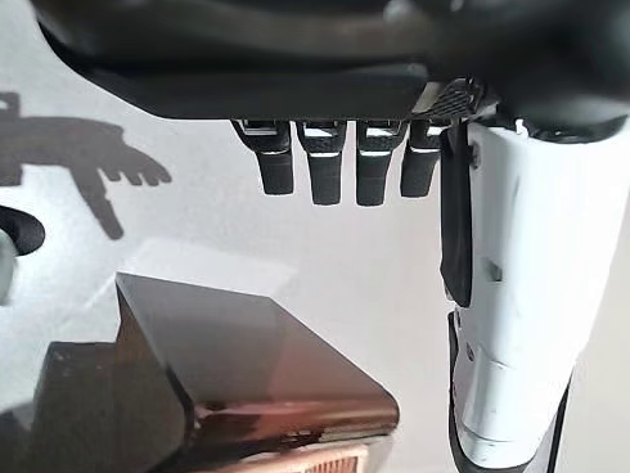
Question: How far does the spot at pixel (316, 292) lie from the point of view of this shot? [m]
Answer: 0.87 m

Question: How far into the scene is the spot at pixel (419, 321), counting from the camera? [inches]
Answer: 42 in

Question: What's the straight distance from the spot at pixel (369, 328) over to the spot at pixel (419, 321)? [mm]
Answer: 177 mm

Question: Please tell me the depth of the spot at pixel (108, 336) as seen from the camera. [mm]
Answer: 643 mm

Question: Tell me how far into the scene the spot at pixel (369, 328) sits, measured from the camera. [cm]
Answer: 96 cm

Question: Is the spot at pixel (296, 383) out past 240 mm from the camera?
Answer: yep

